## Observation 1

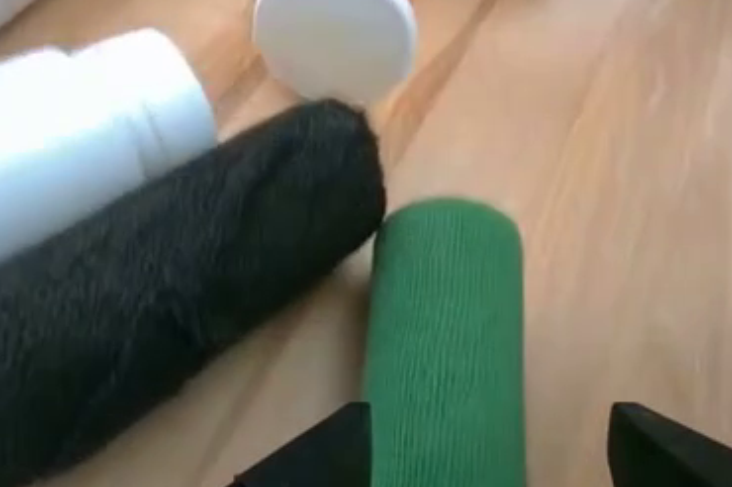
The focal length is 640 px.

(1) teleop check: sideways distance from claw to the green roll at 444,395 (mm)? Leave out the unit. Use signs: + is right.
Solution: -7
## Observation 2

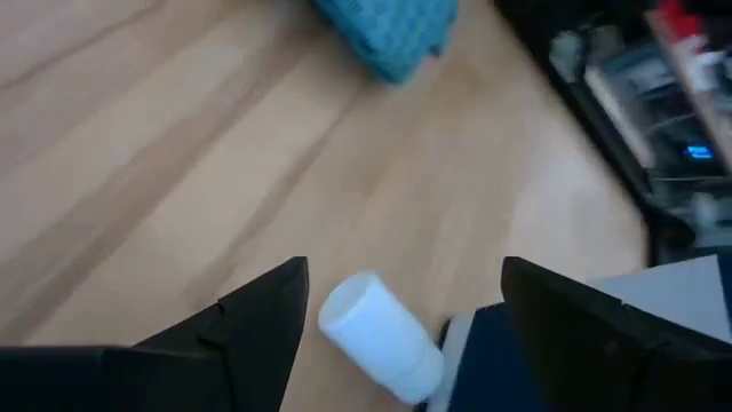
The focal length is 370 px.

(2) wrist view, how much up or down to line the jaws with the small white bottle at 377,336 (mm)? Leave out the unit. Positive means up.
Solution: -73
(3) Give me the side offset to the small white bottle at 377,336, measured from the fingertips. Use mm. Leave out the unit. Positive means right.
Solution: -5
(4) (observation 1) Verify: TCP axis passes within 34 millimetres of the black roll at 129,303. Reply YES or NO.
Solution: NO.
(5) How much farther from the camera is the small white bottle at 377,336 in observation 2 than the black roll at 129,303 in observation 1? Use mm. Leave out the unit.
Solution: 72
